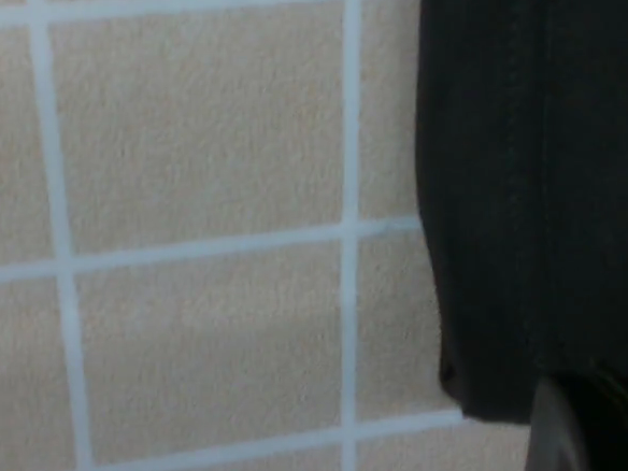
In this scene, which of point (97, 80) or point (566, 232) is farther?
point (566, 232)

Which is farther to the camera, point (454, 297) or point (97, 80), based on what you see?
point (454, 297)

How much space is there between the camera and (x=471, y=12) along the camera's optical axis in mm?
156

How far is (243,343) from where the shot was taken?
0.172m

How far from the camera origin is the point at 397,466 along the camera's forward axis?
191 millimetres

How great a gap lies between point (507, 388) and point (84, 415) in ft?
0.258

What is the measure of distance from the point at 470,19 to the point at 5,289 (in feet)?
0.285

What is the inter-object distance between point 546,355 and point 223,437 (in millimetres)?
62

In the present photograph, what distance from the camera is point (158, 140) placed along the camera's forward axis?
0.505 feet

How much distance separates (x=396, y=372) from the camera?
0.599 ft

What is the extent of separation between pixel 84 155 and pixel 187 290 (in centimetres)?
3.0

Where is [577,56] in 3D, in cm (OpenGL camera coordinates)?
(4.4, 3.0, -16.5)

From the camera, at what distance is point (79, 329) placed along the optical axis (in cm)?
16.3

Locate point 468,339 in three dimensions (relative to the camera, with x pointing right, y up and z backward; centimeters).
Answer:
(2.8, -1.9, -18.0)

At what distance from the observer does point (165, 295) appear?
0.164 metres

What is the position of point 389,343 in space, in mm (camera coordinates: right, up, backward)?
(14, -20, -180)

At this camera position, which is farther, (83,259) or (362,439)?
(362,439)

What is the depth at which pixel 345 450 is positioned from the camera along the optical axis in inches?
7.33

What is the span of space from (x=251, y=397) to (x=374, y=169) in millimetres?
47

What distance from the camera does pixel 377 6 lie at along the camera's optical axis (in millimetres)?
155

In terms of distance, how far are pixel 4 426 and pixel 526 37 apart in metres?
0.109
